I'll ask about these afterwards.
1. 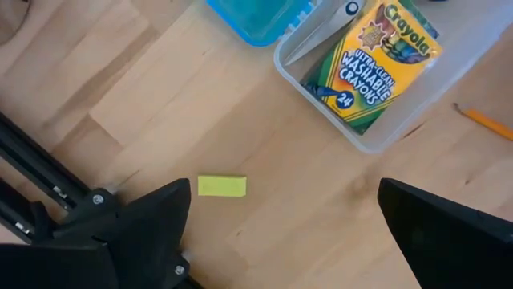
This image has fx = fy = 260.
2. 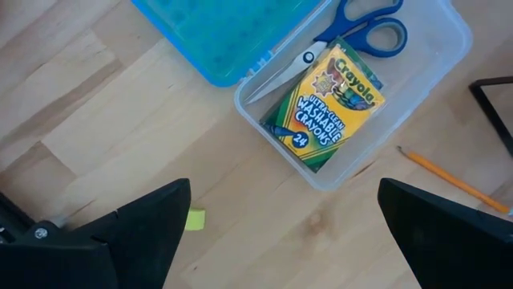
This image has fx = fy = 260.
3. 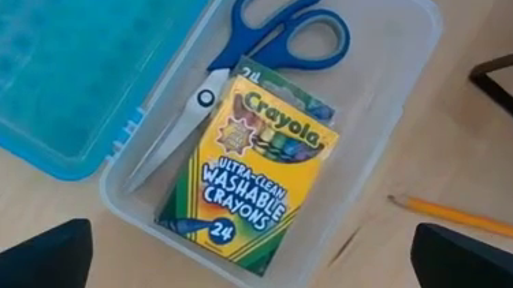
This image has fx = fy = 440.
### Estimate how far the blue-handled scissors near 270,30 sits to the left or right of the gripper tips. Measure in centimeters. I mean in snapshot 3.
Centering the tool tip on the blue-handled scissors near 270,30 calls for a sideways translation of 2.7 centimeters right.

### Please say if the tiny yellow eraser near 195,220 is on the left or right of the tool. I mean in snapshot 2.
The tiny yellow eraser near 195,220 is positioned to the gripper's left.

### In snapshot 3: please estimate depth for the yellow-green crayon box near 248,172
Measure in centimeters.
Measured from the camera, the yellow-green crayon box near 248,172 is 25.6 centimeters away.

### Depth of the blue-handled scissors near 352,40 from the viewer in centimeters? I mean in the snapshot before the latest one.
The photo places the blue-handled scissors near 352,40 at a depth of 26.4 centimeters.

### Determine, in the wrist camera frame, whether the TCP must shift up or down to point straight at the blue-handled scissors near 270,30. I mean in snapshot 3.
To aim directly at the blue-handled scissors near 270,30, the end effector must shift, in its own camera frame, up.

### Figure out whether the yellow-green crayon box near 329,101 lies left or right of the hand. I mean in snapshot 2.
To line up with the yellow-green crayon box near 329,101, the gripper must shift right.

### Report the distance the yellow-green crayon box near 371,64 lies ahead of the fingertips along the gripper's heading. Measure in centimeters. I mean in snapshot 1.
Measured along the approach axis, the fingertips are short of the yellow-green crayon box near 371,64 by 13.4 centimeters.

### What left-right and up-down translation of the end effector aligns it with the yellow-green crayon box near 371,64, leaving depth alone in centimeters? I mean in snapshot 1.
In its own frame, the gripper should go toward the yellow-green crayon box near 371,64 by 8.5 centimeters right and 4.7 centimeters up.

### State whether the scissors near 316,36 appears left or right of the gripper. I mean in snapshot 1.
With the gripper as reference, the scissors near 316,36 sit to the right.

